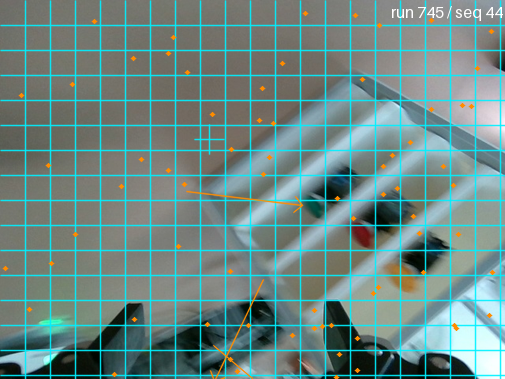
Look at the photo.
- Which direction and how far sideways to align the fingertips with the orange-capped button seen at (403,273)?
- Something like 18.6 centimetres to the right.
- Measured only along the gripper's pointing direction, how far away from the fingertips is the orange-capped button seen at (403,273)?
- That'd be 19.2 centimetres.
